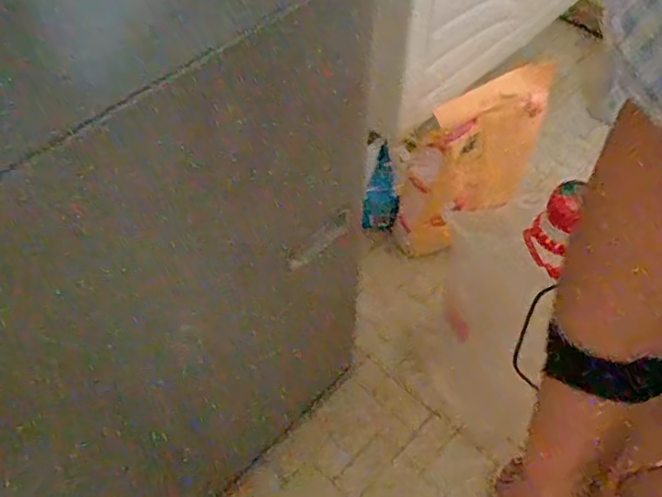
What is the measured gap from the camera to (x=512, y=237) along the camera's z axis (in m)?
1.15

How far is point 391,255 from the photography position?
3.988ft

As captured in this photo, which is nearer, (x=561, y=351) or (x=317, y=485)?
(x=561, y=351)

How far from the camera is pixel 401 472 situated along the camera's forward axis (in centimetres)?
99.3

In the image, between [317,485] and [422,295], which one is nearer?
[317,485]

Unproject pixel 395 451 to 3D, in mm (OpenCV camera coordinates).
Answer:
(109, 341, 1012)

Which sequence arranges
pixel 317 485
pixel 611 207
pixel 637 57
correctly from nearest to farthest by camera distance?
1. pixel 637 57
2. pixel 611 207
3. pixel 317 485

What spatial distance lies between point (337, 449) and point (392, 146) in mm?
561

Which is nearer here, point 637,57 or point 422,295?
point 637,57

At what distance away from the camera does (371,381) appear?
1.08 m

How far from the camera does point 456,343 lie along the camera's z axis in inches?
43.62

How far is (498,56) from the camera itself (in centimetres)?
124.2

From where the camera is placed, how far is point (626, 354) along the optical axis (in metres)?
0.32

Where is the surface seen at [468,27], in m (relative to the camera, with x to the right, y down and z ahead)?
(0.243, -0.391, 1.065)

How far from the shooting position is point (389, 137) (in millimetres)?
1131

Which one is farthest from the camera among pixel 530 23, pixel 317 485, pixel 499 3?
pixel 530 23

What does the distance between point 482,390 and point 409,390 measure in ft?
0.42

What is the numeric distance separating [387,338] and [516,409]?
25.6cm

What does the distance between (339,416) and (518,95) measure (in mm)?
627

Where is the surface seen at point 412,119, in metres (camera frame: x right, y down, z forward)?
(0.155, -0.246, 1.143)

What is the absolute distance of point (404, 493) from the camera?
38.18 inches

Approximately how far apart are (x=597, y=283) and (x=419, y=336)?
82.1cm

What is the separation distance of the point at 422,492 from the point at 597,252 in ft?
2.49
